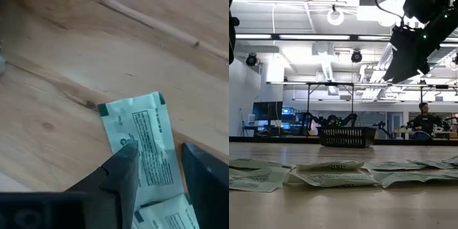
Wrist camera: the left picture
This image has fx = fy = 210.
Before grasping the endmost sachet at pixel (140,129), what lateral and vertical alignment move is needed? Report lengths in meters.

0.012 metres left, 0.014 metres up

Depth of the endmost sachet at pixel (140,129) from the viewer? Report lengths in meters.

0.103 metres

